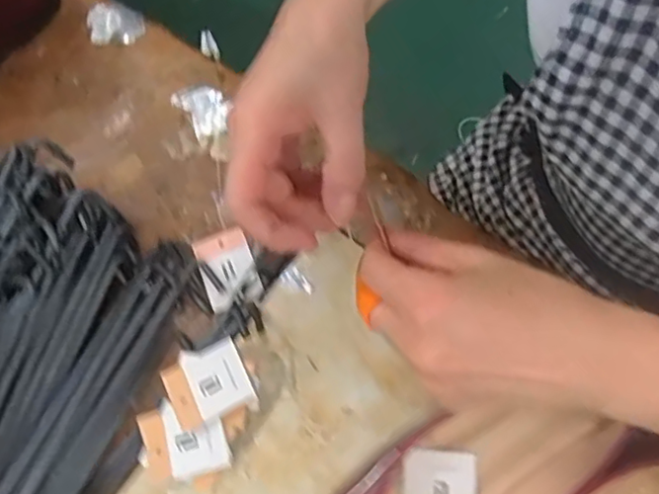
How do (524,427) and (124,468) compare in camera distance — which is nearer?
(524,427)

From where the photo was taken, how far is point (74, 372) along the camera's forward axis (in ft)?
1.350

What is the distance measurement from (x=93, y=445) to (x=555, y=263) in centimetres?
34.8

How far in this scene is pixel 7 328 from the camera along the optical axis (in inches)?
15.85

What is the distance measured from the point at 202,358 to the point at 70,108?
0.814 ft

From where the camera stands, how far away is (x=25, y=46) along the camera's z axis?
52.6 centimetres

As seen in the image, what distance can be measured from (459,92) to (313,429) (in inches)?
15.80

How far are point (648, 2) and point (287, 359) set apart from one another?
0.290 m

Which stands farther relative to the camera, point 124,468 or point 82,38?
point 82,38

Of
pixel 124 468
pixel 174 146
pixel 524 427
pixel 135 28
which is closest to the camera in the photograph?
pixel 524 427

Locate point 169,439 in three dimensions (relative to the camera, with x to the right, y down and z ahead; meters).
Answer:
(-0.103, 0.124, 0.402)

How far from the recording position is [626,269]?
377 millimetres

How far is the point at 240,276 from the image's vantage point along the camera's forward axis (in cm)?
43.7

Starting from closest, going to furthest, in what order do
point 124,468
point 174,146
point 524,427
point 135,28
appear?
point 524,427 < point 124,468 < point 174,146 < point 135,28

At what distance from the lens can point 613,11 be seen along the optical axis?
24.0 centimetres

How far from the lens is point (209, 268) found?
1.440ft

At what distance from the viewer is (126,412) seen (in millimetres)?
415

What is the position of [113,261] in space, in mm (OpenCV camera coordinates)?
(-146, 10, 426)

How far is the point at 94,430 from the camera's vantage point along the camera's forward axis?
40.8 centimetres

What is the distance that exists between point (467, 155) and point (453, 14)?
0.591 feet

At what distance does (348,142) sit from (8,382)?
0.897 feet

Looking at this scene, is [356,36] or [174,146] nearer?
[356,36]

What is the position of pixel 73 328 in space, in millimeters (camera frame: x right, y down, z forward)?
(-169, 54, 416)
